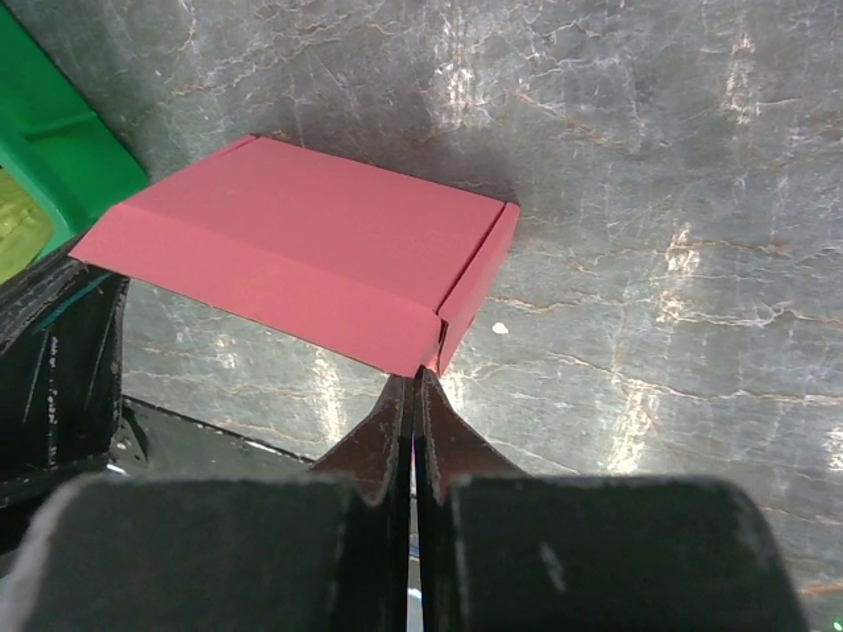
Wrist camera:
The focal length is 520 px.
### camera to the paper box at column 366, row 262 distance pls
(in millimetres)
163 millimeters.

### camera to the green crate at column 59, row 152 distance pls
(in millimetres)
233 millimeters.

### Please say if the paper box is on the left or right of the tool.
Left.

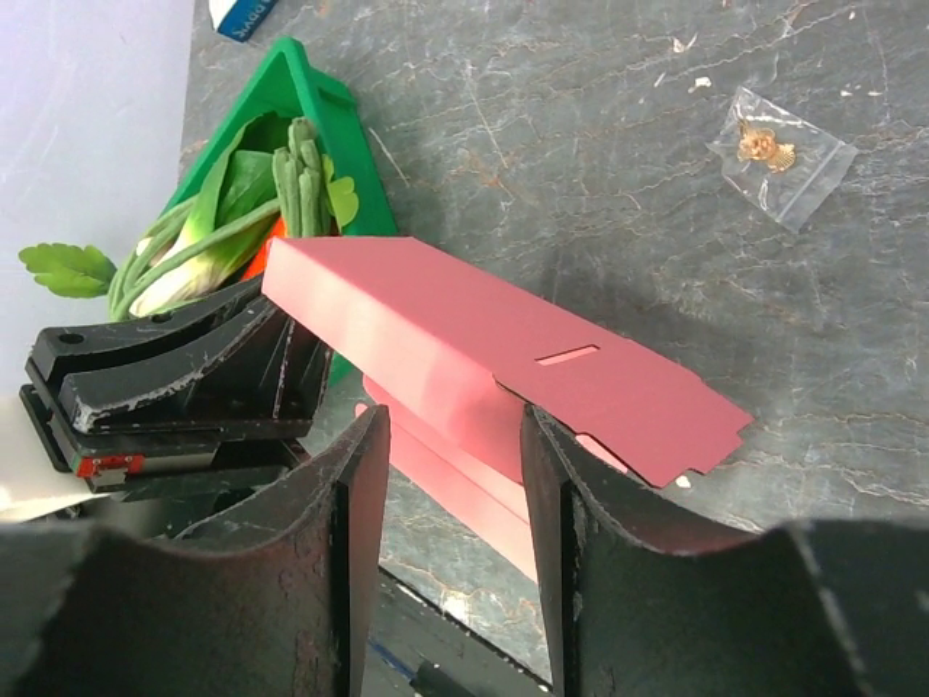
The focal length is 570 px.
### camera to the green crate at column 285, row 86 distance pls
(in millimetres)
446 millimeters.

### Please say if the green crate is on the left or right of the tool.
Left.

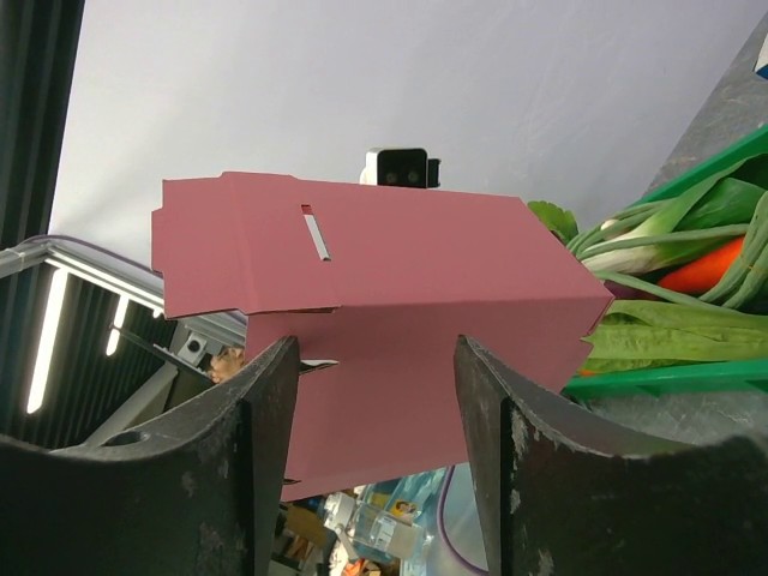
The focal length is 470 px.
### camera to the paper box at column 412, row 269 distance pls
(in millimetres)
172 millimeters.

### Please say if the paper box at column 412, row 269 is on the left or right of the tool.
Right.

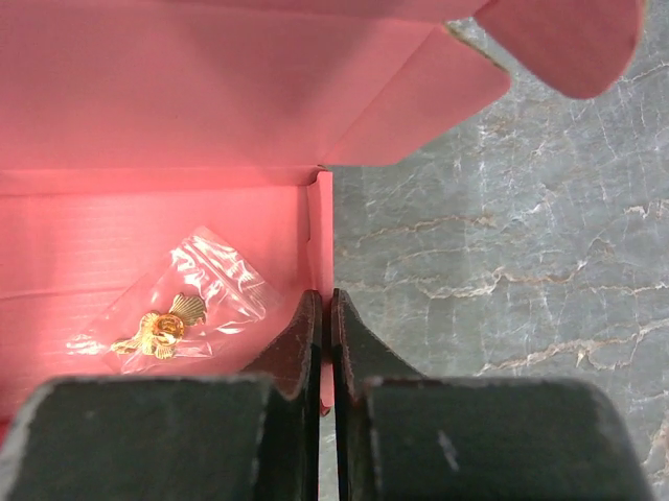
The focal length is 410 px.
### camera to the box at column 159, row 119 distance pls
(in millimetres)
87 millimeters.

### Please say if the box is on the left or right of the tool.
Left.

